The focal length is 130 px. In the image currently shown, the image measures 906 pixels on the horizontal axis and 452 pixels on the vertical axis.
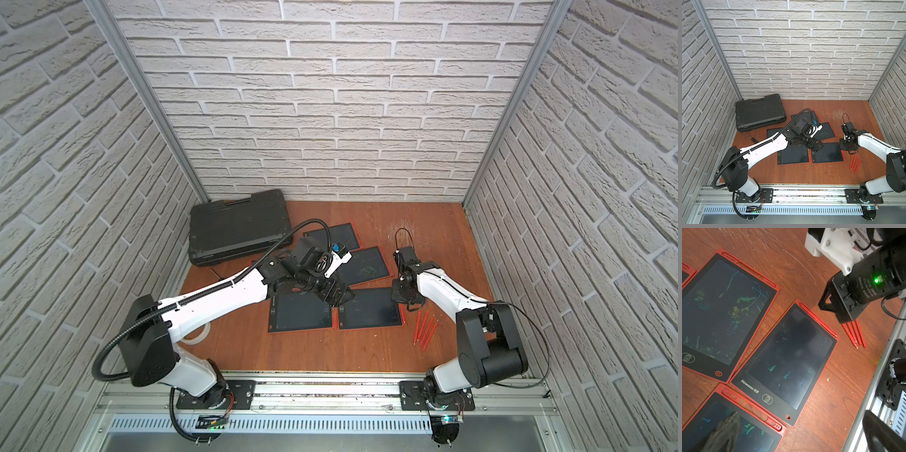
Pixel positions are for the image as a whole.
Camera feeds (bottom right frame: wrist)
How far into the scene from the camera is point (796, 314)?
294 millimetres

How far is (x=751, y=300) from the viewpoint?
0.889ft

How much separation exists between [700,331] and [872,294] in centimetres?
27.8

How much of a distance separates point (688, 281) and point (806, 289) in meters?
0.238

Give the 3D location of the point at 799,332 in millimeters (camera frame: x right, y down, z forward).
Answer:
(15, -16, 286)

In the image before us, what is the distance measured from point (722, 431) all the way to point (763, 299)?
0.800 feet

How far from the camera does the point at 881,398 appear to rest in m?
0.299

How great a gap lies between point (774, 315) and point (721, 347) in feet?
0.386

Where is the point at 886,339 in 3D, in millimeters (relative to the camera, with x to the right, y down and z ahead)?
(283, -2, 365)

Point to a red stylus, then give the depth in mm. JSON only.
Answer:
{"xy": [817, 319], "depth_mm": 308}

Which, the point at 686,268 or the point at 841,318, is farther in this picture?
the point at 686,268

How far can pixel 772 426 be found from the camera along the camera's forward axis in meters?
0.228

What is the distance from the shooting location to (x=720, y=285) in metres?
0.261

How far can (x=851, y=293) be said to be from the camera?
0.178 meters

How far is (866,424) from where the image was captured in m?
0.084

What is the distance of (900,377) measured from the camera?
306 mm

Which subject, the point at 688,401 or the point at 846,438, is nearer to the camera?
the point at 688,401

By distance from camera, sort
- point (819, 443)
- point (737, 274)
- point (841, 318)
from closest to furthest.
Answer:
1. point (841, 318)
2. point (819, 443)
3. point (737, 274)
